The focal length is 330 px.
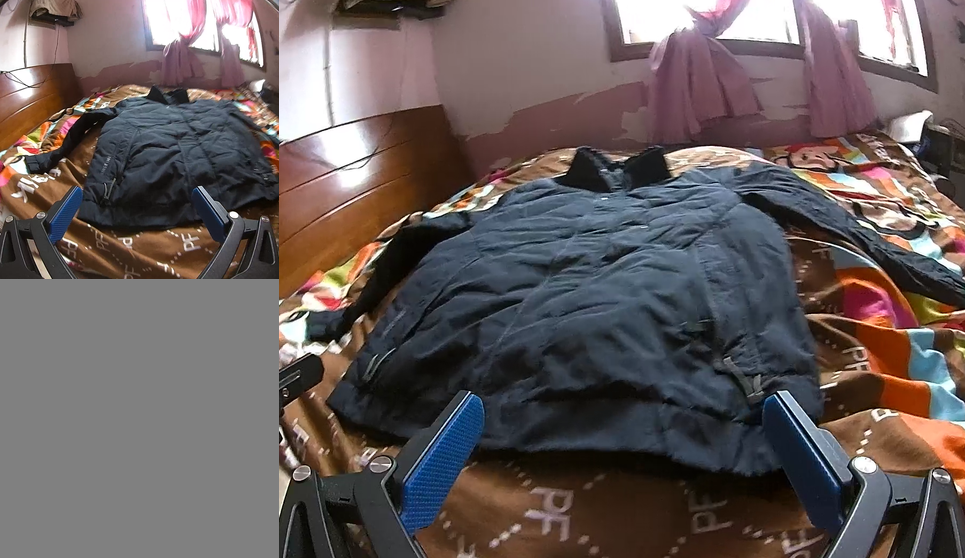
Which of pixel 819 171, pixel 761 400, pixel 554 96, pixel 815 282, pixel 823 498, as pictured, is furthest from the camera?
pixel 554 96

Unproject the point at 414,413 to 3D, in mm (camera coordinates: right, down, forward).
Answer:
(-165, 104, 207)

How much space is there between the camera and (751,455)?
0.150m

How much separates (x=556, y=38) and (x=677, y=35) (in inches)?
21.07

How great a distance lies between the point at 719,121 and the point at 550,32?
34.29 inches

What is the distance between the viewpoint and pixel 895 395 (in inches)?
6.50

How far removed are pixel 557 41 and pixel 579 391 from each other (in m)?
1.561

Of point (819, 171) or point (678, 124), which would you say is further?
point (678, 124)

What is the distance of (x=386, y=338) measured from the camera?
0.267 metres

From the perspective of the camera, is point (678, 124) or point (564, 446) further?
point (678, 124)

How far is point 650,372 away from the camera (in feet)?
0.594

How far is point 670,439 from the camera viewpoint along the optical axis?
152mm

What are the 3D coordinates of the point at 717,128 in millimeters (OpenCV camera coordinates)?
(410, -654, 1285)

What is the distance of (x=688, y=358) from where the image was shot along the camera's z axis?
0.663 ft

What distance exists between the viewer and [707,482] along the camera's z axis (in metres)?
0.152

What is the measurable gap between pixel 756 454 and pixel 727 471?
0.020 meters

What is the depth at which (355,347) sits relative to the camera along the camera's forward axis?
0.321 meters

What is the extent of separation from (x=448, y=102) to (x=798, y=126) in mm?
1701

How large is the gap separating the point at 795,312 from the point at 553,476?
0.210 meters

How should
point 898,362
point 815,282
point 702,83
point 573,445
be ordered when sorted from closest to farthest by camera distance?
point 573,445 < point 898,362 < point 815,282 < point 702,83

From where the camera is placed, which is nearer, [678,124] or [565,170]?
[565,170]

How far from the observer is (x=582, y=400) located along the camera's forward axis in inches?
6.87

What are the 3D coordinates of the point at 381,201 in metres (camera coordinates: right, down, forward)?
(-0.861, -0.295, 0.933)
